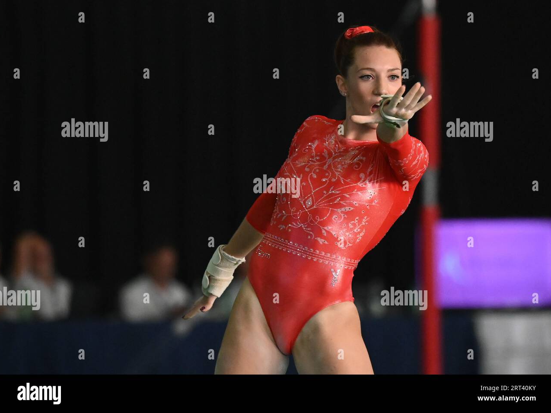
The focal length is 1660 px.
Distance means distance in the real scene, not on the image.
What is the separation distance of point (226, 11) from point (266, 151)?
101 cm

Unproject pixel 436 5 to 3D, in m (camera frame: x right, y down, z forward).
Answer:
(1.14, -1.43, 11.75)

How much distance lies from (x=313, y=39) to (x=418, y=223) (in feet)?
4.99

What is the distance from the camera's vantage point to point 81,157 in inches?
456

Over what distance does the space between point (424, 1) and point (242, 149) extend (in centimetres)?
423

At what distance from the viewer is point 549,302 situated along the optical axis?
10.4 metres

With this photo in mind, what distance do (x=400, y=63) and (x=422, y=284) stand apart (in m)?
3.73

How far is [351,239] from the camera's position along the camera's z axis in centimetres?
423

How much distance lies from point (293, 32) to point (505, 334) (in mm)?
3302

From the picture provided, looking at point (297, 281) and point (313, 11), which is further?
point (313, 11)

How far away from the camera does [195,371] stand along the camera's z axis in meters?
8.73

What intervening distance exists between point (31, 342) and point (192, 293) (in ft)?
7.94

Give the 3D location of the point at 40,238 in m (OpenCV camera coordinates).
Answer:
(-1.45, 0.20, 10.23)

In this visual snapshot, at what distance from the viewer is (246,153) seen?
11.4 m

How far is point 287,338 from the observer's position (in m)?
4.23

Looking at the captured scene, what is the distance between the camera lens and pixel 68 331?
869cm

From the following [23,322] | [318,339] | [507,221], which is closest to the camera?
[318,339]

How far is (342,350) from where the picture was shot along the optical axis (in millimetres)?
4027

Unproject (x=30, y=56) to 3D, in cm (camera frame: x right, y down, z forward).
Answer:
(-171, -105, 1156)

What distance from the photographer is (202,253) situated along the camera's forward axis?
11.6 meters

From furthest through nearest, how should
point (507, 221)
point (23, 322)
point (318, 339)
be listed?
point (507, 221) > point (23, 322) > point (318, 339)

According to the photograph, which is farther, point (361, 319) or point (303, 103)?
point (303, 103)

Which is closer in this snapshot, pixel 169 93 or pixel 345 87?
pixel 345 87
